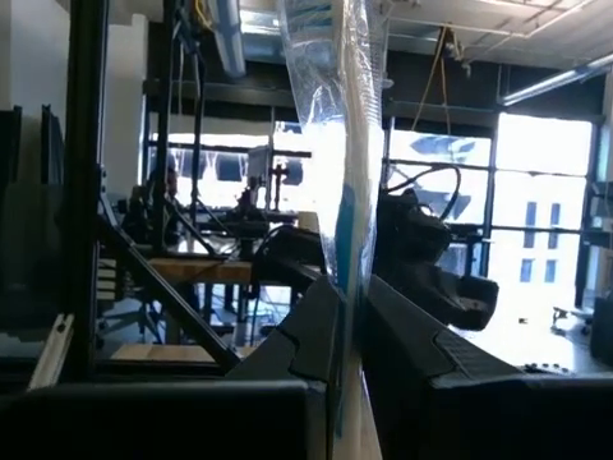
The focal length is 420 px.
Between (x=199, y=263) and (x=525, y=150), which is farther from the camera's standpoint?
(x=525, y=150)

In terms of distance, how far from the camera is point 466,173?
177.07 inches

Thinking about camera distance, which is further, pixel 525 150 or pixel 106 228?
pixel 525 150

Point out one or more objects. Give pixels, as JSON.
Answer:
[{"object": "plastic-wrapped toothbrush", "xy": [336, 166]}]

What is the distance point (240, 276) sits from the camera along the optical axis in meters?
1.54

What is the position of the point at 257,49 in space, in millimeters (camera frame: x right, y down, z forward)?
(-452, -1666, 3810)

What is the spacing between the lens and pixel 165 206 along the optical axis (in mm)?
1685

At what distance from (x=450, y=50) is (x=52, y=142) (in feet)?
13.05

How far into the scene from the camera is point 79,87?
0.51 metres

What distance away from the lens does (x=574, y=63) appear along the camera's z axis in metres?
4.26

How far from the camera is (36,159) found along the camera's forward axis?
3.40 metres

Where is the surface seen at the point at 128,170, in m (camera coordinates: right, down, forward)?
(-1.478, -0.494, 3.464)

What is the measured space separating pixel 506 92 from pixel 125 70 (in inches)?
150.14

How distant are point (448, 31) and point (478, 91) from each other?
722mm

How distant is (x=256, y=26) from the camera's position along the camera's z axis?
3.57m

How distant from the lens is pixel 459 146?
4.49 m

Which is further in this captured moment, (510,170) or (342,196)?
(510,170)

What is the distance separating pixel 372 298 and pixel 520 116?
5.14 m
